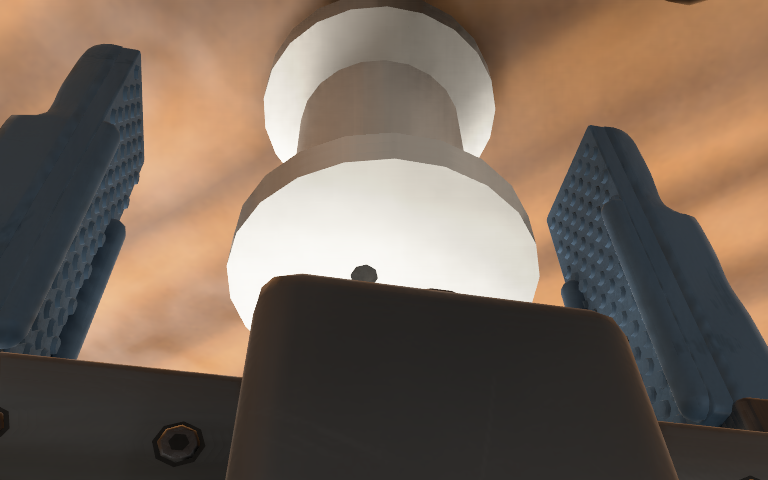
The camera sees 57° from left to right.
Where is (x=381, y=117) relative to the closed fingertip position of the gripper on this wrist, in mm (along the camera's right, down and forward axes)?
(4, -4, -11)

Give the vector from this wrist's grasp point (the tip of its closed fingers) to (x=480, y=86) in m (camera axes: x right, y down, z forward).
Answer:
(0.029, -0.016, 0.018)

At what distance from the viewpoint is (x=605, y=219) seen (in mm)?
133

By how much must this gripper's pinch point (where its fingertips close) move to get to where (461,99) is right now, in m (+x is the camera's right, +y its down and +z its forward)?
(0.024, -0.013, 0.016)

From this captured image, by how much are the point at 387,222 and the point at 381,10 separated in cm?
6.3

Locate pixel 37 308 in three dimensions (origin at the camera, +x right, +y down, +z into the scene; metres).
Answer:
(-0.045, 0.009, 0.092)

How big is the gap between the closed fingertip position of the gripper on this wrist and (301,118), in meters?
0.025

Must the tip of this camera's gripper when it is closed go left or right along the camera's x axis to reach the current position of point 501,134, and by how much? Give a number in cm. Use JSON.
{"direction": "right", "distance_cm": 3.7}

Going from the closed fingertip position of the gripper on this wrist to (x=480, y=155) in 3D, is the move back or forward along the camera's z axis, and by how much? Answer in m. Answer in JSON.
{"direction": "forward", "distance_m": 0.044}

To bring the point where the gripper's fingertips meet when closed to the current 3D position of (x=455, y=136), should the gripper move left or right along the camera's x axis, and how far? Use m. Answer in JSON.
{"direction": "right", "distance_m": 0.020}

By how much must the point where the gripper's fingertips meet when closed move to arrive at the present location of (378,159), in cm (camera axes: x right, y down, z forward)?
(0.4, 0.8, -4.0)

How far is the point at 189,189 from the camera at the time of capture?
20.7 centimetres

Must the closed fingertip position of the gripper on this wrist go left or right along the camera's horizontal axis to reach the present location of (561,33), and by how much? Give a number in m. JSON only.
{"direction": "right", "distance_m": 0.049}

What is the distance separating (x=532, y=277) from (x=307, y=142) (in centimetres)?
5.6

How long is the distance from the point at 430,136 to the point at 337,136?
0.019 meters

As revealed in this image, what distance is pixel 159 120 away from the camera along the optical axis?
0.627 ft

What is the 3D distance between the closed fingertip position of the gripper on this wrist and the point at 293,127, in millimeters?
29

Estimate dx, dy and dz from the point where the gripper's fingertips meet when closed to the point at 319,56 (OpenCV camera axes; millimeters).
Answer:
(-11, -22, 10)

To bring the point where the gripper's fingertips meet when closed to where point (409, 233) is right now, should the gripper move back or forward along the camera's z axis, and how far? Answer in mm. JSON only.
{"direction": "back", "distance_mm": 30}

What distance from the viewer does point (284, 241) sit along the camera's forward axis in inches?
5.03
